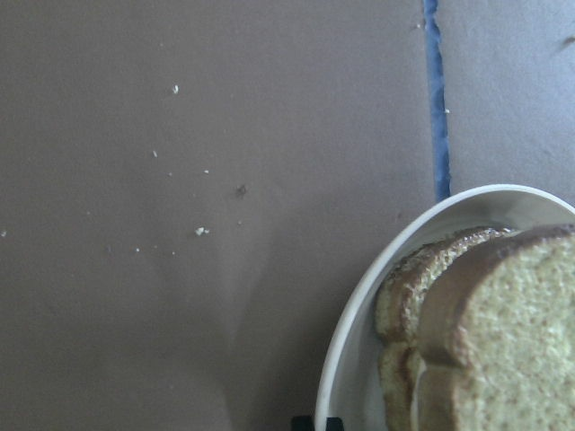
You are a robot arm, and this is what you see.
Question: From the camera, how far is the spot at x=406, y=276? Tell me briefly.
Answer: Depth: 6.6 in.

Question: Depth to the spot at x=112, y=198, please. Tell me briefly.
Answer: It's 6.3 in away.

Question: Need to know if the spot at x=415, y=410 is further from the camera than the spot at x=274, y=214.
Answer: No

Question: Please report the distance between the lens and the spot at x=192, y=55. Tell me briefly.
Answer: That's 6.8 in.

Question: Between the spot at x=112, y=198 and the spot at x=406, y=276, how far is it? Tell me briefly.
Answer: 4.7 in

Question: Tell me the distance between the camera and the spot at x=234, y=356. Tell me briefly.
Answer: That's 6.8 in.

